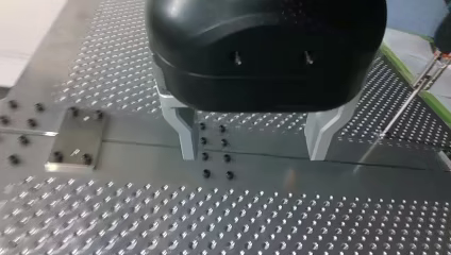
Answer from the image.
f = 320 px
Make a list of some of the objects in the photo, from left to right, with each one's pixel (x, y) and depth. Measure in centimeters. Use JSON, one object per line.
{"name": "black bolt", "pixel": [4, 120], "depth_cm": 38.2}
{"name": "black bolt", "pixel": [13, 104], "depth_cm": 40.4}
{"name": "black bolt", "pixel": [14, 159], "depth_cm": 34.5}
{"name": "black bolt", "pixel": [22, 139], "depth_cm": 36.9}
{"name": "black bolt", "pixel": [32, 123], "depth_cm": 38.9}
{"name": "black bolt", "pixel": [39, 107], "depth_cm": 41.1}
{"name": "black bolt", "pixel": [57, 155], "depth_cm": 35.8}
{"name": "black bolt", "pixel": [73, 111], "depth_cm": 41.7}
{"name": "metal plate", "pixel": [76, 148], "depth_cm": 37.6}
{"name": "black bolt", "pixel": [86, 158], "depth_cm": 36.4}
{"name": "black bolt", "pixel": [99, 115], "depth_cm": 42.5}
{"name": "metal rod", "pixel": [419, 84], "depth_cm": 51.6}

